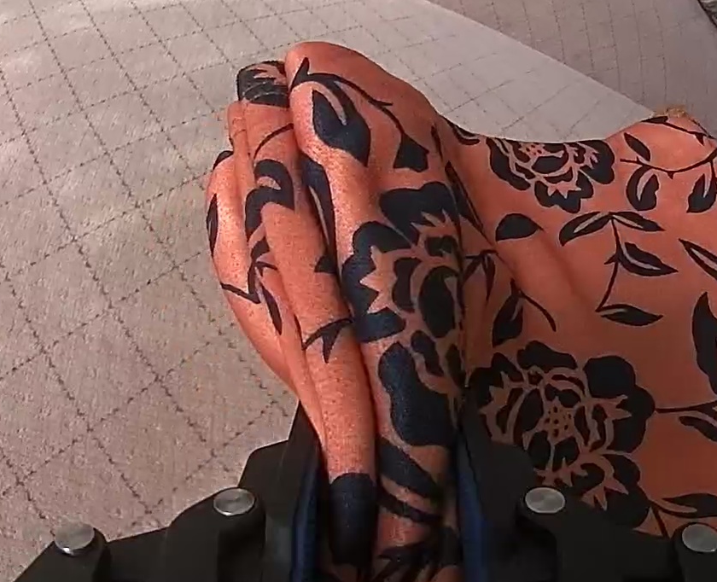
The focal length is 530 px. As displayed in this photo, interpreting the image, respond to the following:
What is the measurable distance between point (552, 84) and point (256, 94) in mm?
457

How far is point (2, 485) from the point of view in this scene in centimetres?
12.8

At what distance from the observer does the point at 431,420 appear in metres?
0.089

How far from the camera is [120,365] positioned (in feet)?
0.553

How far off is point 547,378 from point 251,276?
92 millimetres

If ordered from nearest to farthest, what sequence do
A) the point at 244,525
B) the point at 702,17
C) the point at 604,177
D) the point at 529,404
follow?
the point at 244,525, the point at 529,404, the point at 604,177, the point at 702,17

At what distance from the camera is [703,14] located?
492mm

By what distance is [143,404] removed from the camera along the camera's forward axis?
0.545ft

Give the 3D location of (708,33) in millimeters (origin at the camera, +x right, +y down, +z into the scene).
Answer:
(450, -329, 508)

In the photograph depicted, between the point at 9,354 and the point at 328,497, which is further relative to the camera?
the point at 9,354

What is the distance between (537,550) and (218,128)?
0.762ft

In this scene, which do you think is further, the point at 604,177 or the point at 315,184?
the point at 604,177

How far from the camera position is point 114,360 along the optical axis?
16.8 cm

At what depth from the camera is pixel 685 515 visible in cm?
12.8

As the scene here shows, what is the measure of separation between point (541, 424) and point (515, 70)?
414mm

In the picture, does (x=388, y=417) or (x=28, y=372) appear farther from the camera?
(x=28, y=372)

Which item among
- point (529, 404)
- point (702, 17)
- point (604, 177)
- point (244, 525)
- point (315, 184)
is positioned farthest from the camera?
point (702, 17)

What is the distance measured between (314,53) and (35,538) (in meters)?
0.161

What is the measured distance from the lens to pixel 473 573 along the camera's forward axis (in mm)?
71

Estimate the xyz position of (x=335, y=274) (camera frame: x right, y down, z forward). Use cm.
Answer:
(-0.4, -0.3, 10.0)

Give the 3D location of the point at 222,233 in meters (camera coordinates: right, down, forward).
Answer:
(-0.033, -0.014, 0.122)

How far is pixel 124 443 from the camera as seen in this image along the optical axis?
156 millimetres

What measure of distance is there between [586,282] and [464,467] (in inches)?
4.27
